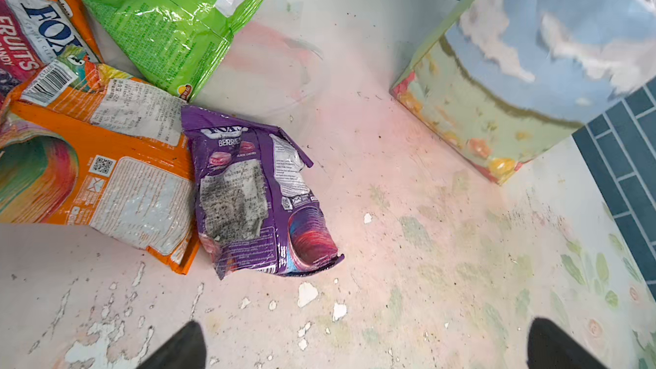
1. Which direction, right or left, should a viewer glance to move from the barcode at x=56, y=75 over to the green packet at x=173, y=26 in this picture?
Right
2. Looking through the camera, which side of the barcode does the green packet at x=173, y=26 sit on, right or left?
Right
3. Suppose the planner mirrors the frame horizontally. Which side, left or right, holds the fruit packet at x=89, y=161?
Right
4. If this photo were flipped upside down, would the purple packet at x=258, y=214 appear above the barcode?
Yes
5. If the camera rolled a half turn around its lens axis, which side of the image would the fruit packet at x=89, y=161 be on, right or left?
Right
